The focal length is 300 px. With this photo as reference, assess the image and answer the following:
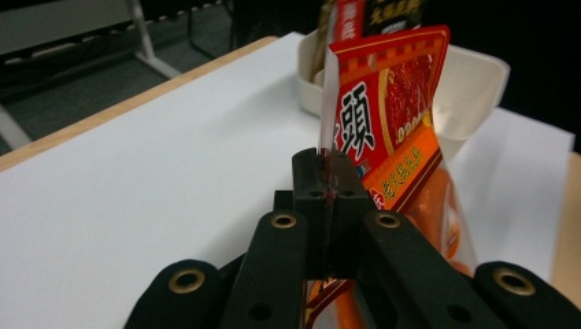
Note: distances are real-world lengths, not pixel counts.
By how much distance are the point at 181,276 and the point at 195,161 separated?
0.30 metres

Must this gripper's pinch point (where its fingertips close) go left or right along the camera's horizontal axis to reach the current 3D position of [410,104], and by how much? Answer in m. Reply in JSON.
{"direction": "right", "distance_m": 0.056}

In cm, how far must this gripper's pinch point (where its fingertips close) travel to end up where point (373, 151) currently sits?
4.2

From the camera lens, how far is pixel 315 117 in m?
0.42

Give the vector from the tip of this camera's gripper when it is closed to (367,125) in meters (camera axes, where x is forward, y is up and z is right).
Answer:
(0.019, 0.024, 0.024)

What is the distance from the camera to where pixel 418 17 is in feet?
1.19

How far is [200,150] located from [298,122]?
0.14 m

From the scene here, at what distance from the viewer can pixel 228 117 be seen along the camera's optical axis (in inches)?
16.01

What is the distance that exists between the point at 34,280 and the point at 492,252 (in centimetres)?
40.7

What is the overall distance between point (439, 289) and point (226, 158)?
31.8 cm

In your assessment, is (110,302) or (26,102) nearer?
(110,302)

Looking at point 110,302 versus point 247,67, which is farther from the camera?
point 247,67

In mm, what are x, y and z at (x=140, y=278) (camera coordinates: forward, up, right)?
(246, -96, -124)

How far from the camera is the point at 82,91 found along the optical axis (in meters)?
1.52

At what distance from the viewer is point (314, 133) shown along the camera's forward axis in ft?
1.30

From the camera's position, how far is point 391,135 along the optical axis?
154 mm

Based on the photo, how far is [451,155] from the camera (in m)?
0.34

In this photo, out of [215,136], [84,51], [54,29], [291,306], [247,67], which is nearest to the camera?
[291,306]

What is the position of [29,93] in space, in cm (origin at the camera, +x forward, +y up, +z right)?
(146.5, 35.0, -129.3)

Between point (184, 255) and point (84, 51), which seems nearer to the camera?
point (184, 255)

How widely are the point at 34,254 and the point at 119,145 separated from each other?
142mm

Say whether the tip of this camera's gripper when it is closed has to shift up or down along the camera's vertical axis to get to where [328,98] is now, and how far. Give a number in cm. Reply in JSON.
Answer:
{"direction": "up", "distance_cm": 3.1}

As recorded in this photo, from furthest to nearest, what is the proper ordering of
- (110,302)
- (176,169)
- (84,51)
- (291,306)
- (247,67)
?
(84,51) > (247,67) > (176,169) > (110,302) > (291,306)

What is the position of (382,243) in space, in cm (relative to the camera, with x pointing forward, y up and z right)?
(6.5, -1.7, 2.1)

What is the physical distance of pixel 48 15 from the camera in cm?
129.3

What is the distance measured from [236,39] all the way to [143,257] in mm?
1493

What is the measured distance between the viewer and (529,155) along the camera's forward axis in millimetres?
389
